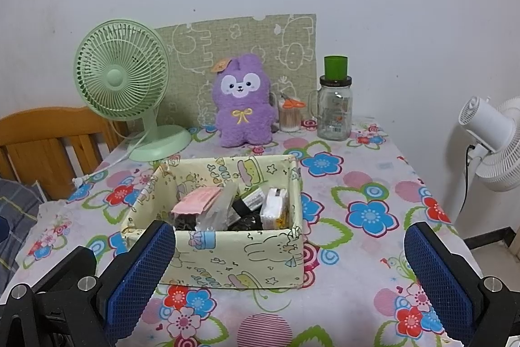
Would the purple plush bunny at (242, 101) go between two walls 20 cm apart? yes
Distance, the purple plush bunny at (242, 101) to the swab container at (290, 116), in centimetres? I get 12.7 cm.
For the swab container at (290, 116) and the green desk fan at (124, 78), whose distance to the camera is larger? The swab container is farther.
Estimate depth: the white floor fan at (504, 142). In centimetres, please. Its depth is about 59.3 cm.
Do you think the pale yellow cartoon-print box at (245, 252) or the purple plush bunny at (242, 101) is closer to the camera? The pale yellow cartoon-print box, it seems.
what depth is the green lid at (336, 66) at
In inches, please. I'd estimate 22.6 in.
